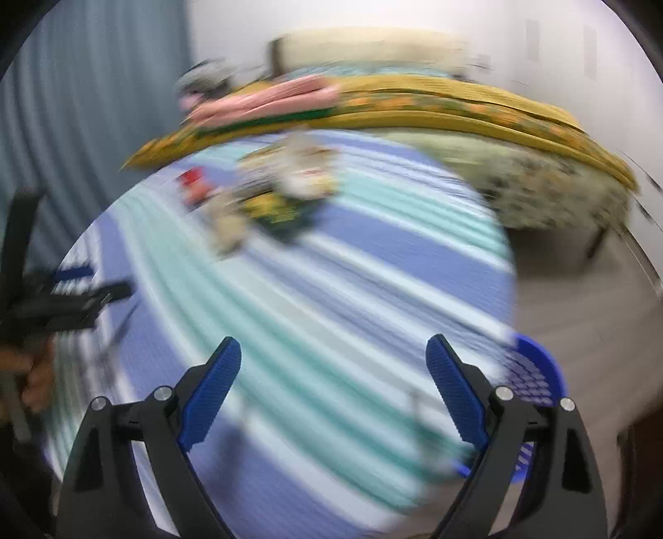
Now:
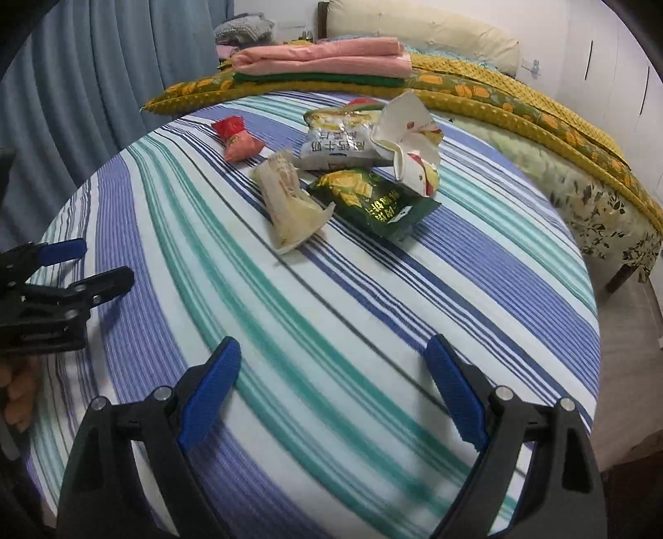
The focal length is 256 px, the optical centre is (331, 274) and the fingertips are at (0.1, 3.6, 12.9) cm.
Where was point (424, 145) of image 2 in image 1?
[316, 163]
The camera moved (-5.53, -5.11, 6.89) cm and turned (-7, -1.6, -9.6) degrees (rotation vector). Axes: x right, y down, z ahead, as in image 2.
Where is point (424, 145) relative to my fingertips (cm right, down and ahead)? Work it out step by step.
Match in image 1: (316, 163)
Lens distortion: too large to triangulate
Depth by eye ≈ 17.7 cm
Right of the camera ≈ 7.5 cm
Down from the camera ≈ -10.4 cm
From the fingertips = (right, down, depth) - fingertips = (7.5, -10.4, 17.7) - (0.1, 3.6, 12.9) = (7.4, -14.0, 4.8) cm
Is that point where the fingertips would close? no
